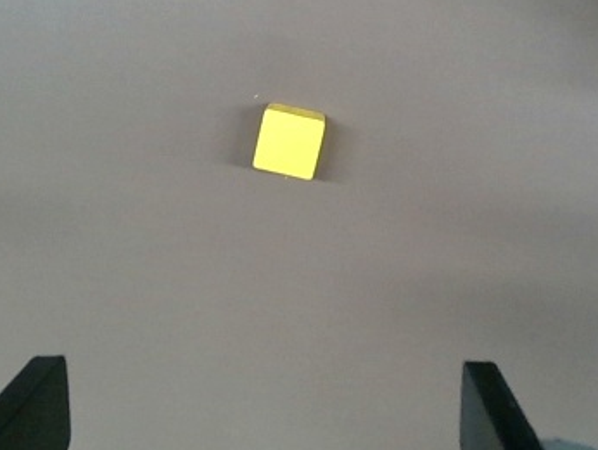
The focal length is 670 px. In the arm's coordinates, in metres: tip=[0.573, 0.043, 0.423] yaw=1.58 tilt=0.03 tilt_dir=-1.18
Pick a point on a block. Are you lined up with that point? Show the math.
Block: at (289, 144)
Going straight down, the gripper lands at: (309, 149)
Offset right in the picture ≈ -0.016 m
Offset up in the picture ≈ 0.004 m
Picture right, in the arm's axes = (cos(yaw), sin(yaw)) = (cos(1.58), sin(1.58)) = (-0.009, 1.000)
Picture up, in the arm's axes = (-sin(yaw), cos(yaw)) = (-1.000, -0.009)
Move = offset right * picture right + offset up * picture up = -0.016 * (-0.009, 1.000) + 0.004 * (-1.000, -0.009) = (-0.004, -0.016) m
Target = tip + move = (0.573, 0.043) + (-0.004, -0.016) = (0.569, 0.027) m
Distance to move = sqrt((-0.004)^2 + (-0.016)^2) = 0.016 m
Lined up (within 0.02 m)? 0.016 < 0.02, so yes
